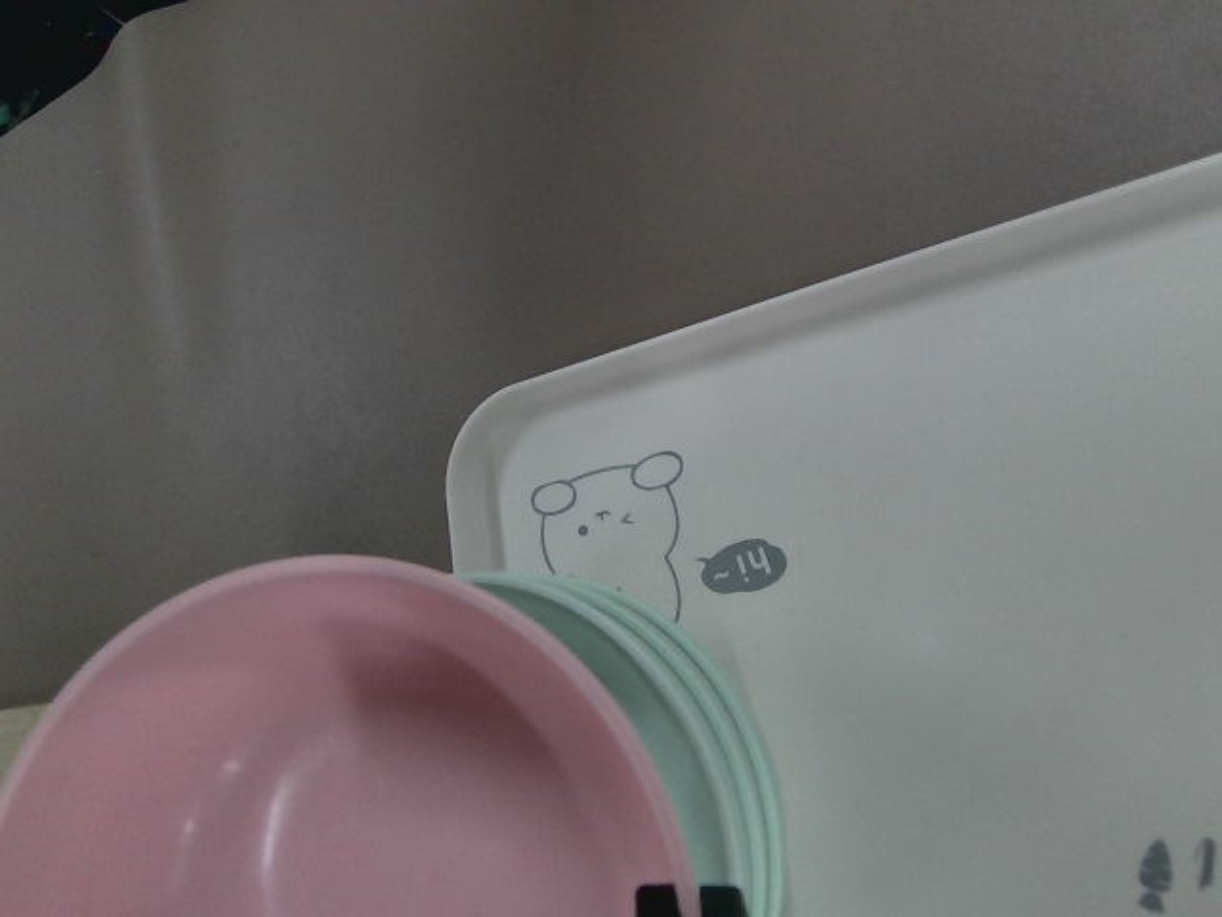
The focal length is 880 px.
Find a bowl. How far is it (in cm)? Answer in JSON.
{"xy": [342, 765], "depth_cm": 20.1}
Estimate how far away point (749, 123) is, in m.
0.31
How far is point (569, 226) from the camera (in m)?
0.34
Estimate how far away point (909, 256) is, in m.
0.27
